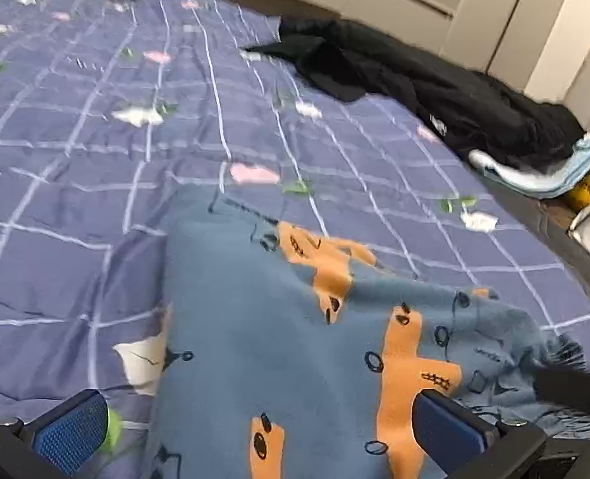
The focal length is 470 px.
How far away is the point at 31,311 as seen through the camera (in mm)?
192

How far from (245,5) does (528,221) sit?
54.43 inches

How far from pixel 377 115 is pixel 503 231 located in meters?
0.286

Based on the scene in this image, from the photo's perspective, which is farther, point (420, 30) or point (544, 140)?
point (420, 30)

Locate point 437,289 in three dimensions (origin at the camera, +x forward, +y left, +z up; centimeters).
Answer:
(22.1, -6.9, -2.3)

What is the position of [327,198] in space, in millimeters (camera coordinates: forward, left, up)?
(374, -26, 33)

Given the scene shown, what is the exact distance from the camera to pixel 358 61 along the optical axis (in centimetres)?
81.1

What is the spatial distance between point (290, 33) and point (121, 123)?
664 millimetres

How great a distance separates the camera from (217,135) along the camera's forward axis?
1.339 feet

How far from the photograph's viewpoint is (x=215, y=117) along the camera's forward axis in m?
0.442

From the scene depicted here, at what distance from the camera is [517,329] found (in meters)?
0.219

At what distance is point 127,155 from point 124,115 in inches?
3.35

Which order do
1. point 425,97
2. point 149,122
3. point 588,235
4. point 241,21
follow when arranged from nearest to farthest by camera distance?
point 149,122, point 588,235, point 425,97, point 241,21

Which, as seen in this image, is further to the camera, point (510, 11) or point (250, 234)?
point (510, 11)

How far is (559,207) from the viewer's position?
0.896 m

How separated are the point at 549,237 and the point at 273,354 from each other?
2.279 feet

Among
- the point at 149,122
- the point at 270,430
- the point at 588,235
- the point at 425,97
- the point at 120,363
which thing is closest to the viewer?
the point at 270,430

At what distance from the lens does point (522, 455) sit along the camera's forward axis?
3.03 inches

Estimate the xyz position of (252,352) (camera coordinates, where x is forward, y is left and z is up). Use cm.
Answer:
(16.0, 1.4, -3.9)

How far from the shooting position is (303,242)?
22.4cm

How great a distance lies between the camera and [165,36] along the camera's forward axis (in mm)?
760

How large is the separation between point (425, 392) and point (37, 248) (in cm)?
20.4

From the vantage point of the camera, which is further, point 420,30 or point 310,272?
point 420,30
